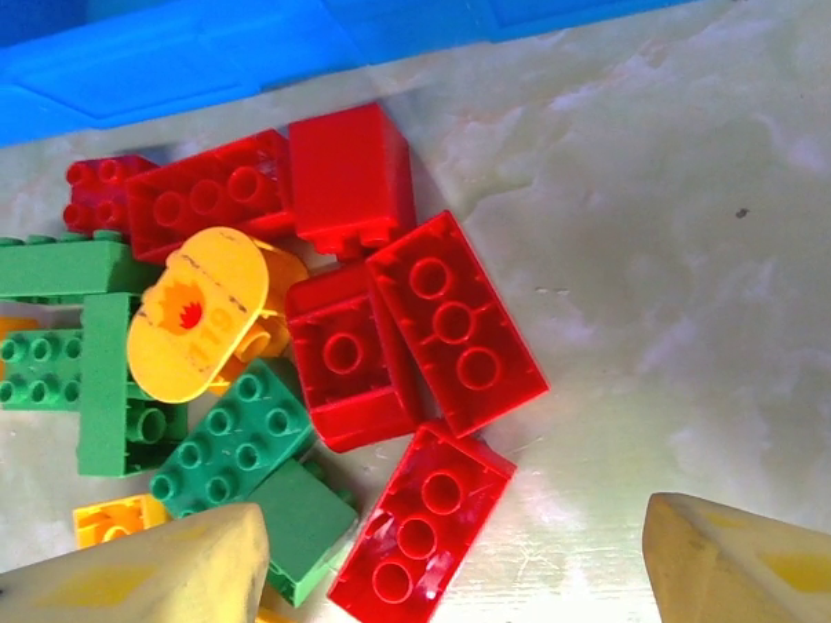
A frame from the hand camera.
Question: teleop check: sideways distance from claw to the small green plastic brick seen at x=258, y=425?
Answer: 2.6 inches to the left

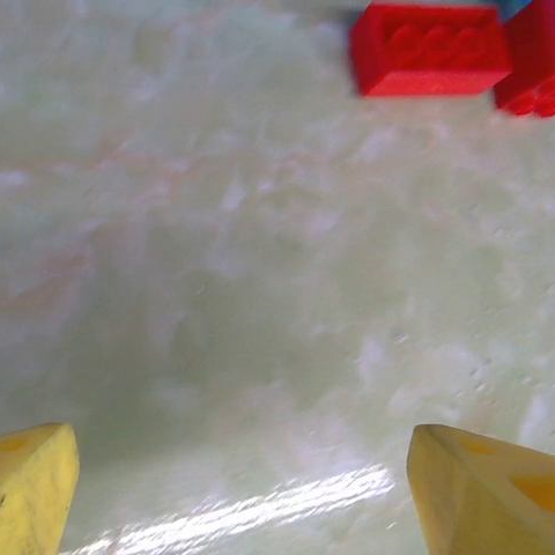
Question: teleop check: sideways distance from claw to the small red plastic brick seen at x=411, y=51?
Answer: 2.7 inches to the right

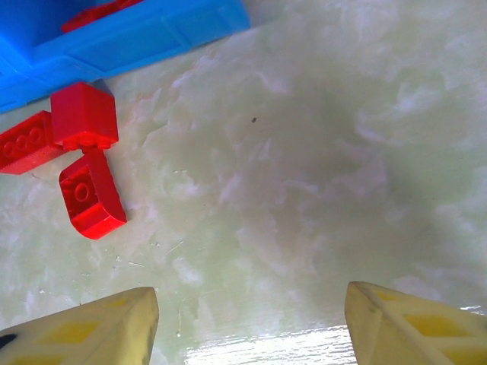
Question: teleop check: sideways distance from claw to the red lego brick seen at x=92, y=199?
Answer: 4.4 inches to the left

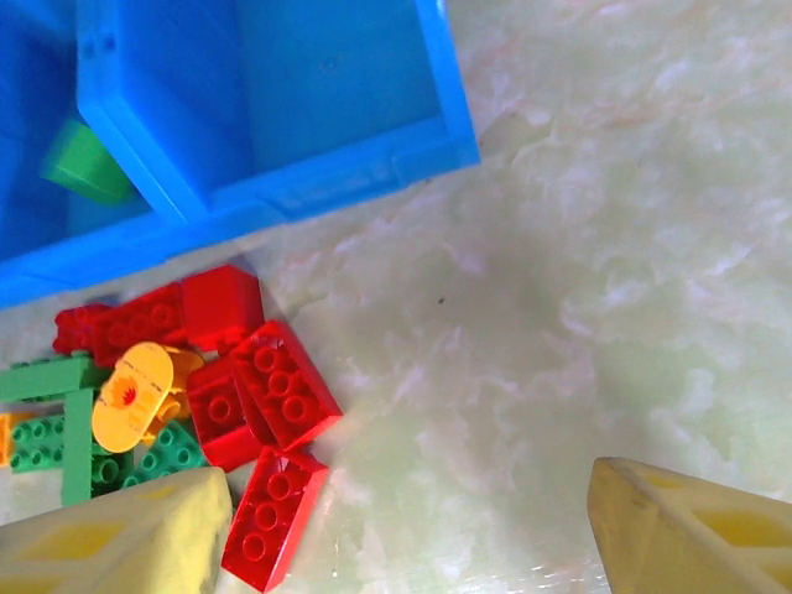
Question: teleop check: sideways distance from claw to the small green plastic brick seen at x=37, y=438?
Answer: 8.7 inches to the left

